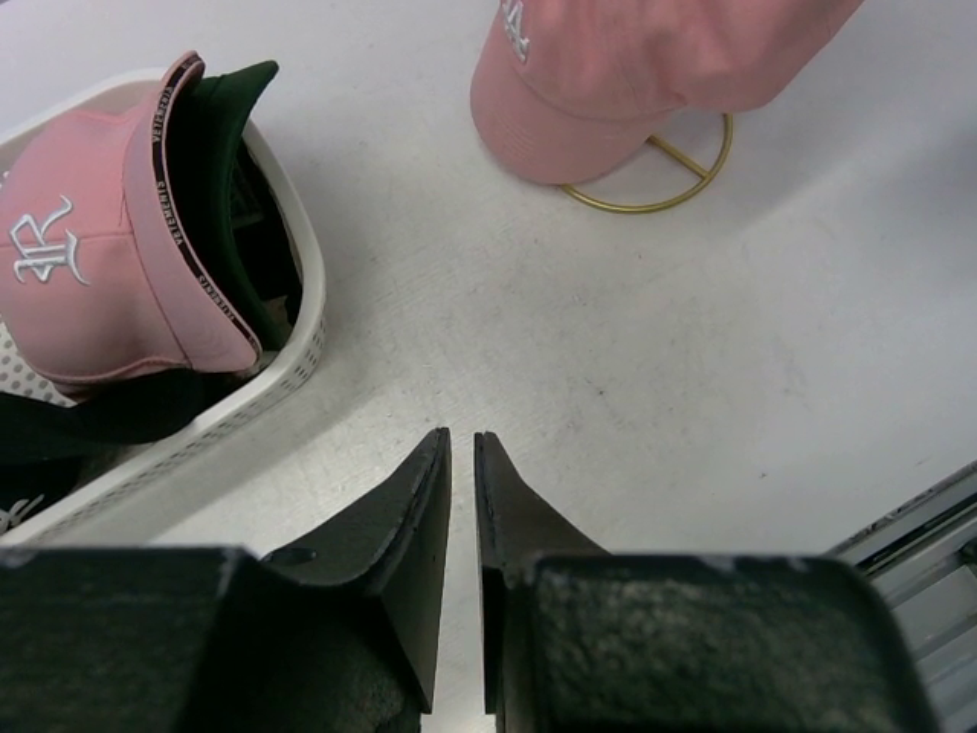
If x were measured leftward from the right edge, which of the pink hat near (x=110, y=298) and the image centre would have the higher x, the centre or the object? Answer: The object.
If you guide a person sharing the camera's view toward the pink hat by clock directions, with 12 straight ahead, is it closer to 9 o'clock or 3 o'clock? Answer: 9 o'clock.
